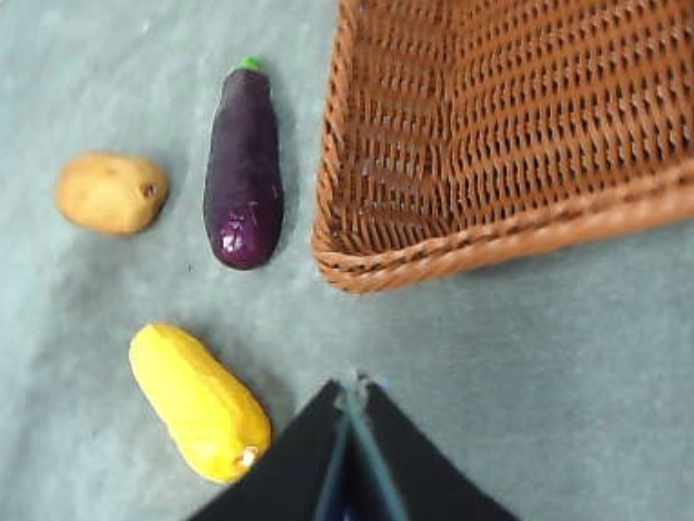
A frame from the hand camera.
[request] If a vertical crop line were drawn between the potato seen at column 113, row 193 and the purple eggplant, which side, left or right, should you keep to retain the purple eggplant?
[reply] Right
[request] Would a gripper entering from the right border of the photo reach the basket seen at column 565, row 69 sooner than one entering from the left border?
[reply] Yes
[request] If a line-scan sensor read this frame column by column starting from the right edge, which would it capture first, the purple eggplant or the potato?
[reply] The purple eggplant
